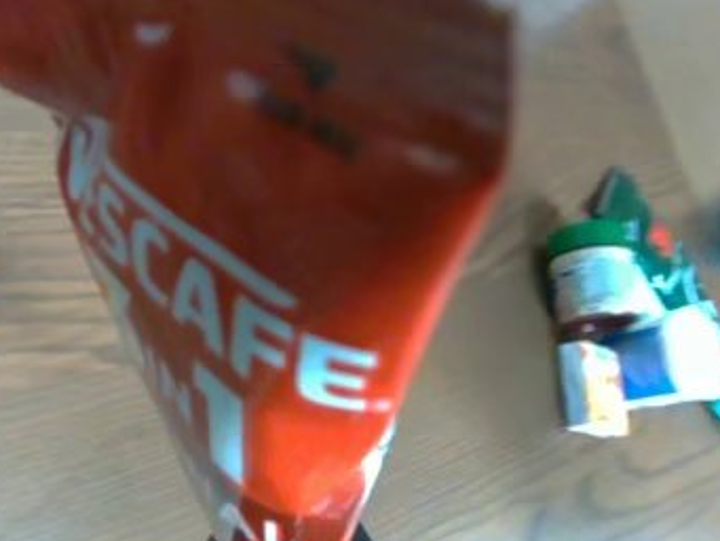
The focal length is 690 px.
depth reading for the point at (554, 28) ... 0.827 m.
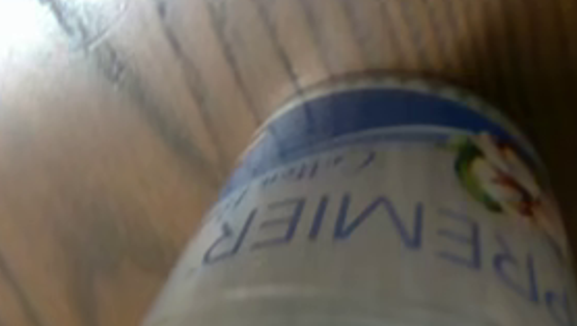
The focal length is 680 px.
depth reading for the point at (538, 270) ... 0.092 m.
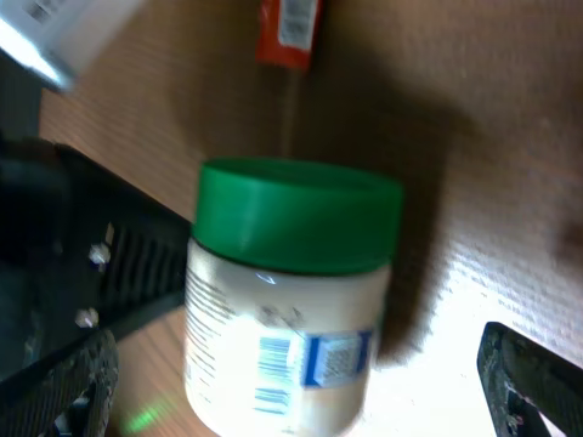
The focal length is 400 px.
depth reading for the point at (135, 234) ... 0.129 m.
